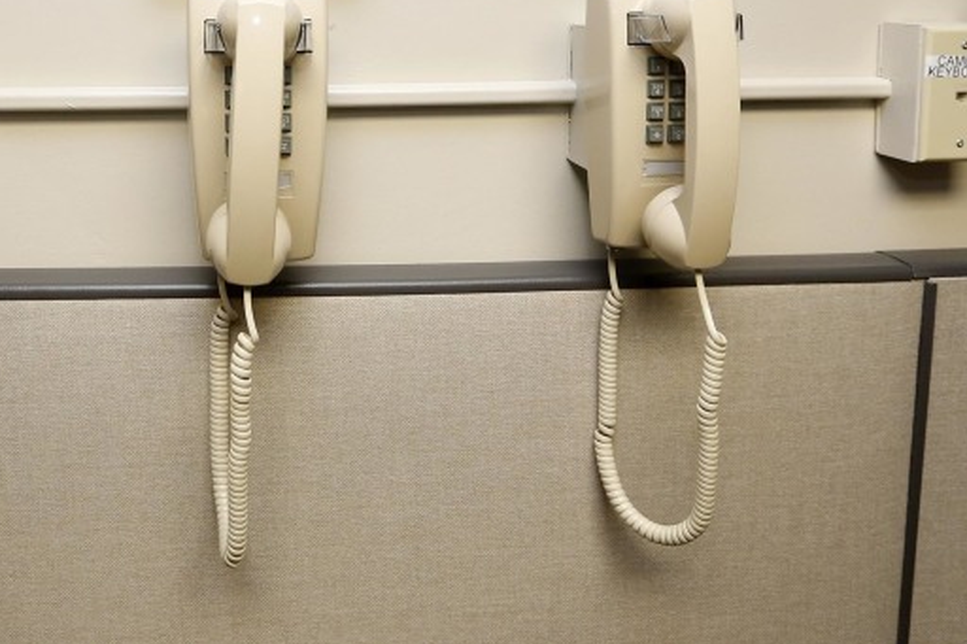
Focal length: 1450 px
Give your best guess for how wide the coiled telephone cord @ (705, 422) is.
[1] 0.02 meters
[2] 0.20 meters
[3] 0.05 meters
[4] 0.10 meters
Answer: 4
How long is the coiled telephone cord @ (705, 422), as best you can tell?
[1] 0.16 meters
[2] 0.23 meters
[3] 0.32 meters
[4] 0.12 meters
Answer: 2
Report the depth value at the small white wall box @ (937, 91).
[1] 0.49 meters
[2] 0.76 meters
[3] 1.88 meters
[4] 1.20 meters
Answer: 4
